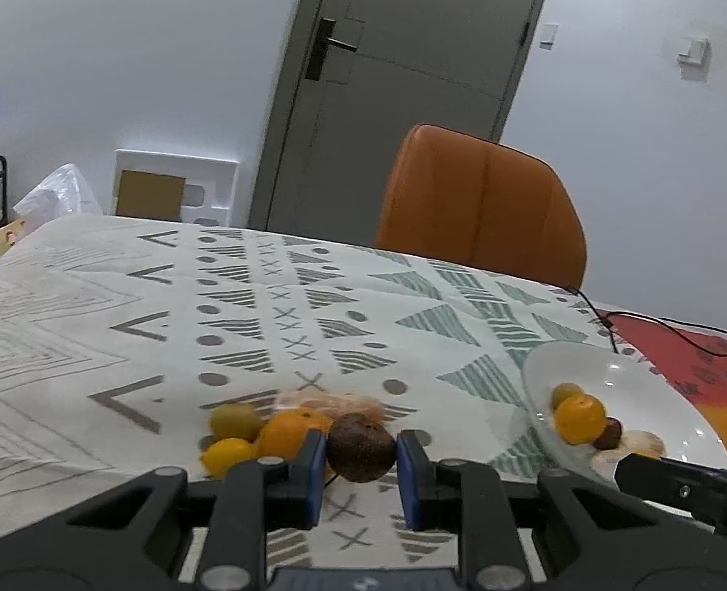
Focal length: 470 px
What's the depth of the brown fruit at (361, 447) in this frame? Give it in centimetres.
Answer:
Approximately 13.6 cm.
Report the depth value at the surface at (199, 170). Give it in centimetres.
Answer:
About 153.8 cm from the camera.
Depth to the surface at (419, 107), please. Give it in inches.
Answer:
It's 64.4 in away.
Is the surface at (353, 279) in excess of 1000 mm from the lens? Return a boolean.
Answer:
false
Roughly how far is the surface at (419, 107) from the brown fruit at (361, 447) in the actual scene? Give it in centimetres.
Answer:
168.6 cm or so.
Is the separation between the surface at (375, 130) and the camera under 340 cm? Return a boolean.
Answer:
true
